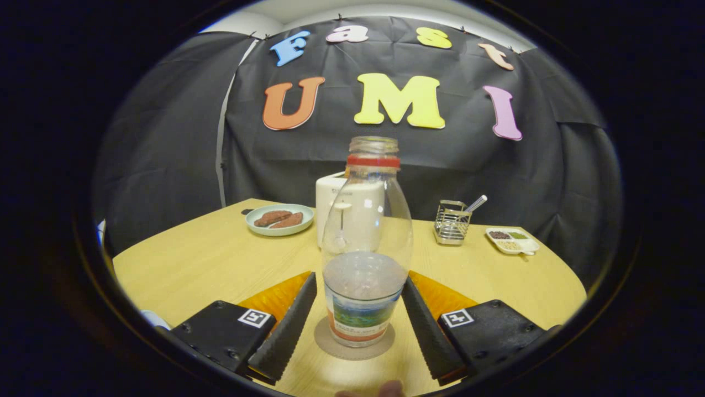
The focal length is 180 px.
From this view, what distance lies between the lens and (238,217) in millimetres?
543

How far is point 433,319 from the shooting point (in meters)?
0.069

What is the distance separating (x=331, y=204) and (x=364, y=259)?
9.13 inches

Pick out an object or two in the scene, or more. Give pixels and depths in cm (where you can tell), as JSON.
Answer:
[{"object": "round coaster", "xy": [330, 341]}, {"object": "worktop", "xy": [209, 260], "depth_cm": 28.5}, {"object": "bottle", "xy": [366, 243], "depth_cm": 9.8}]

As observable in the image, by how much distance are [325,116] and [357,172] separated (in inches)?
27.02

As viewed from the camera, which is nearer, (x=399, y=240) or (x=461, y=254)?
(x=399, y=240)

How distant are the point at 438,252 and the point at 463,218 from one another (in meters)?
0.111

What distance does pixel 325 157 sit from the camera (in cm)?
68.9

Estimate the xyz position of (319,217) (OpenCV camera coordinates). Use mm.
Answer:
(-64, 42, 348)

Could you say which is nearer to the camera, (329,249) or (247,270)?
(329,249)

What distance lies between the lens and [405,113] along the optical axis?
1.924 ft

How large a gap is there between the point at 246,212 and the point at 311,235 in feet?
1.127

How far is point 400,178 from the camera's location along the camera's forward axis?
62.1 cm

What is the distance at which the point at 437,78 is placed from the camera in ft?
1.718

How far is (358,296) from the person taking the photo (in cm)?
9.8

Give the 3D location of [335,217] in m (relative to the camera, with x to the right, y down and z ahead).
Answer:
(-0.010, 0.013, 0.106)

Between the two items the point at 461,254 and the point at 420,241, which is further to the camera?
the point at 420,241

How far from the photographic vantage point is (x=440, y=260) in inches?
12.80
